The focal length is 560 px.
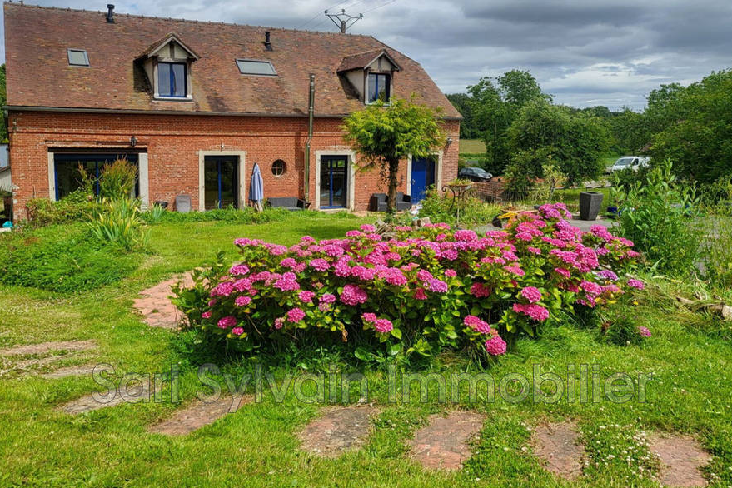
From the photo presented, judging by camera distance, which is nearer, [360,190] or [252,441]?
[252,441]

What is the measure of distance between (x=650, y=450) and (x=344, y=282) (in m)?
2.84

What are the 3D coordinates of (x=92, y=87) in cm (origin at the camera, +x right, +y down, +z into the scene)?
(-892, -514, 1804)

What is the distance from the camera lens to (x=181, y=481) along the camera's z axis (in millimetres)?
3680

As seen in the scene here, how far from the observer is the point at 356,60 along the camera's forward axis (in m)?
21.9

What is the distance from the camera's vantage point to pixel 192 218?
17631 millimetres

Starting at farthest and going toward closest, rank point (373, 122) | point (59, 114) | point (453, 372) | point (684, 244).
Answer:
1. point (59, 114)
2. point (373, 122)
3. point (684, 244)
4. point (453, 372)

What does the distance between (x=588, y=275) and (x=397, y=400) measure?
2940mm

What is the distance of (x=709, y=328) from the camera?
6587mm

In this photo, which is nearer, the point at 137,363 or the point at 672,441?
the point at 672,441

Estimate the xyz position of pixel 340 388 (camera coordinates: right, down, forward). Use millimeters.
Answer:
(-228, 1274, 5030)

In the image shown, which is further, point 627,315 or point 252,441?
point 627,315

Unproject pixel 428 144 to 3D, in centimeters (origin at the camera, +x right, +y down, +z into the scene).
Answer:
(165, -263, 1457)

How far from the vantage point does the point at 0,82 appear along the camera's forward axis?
72687 millimetres

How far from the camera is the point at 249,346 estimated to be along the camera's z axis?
215 inches

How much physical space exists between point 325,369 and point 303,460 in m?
1.40

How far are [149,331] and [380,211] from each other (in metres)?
14.9

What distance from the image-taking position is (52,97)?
17.1 m

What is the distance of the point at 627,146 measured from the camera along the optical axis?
5441cm

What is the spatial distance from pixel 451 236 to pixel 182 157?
49.5ft

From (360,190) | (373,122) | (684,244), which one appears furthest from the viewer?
(360,190)

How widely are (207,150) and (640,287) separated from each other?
16151 millimetres

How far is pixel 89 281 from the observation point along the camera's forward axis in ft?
31.7
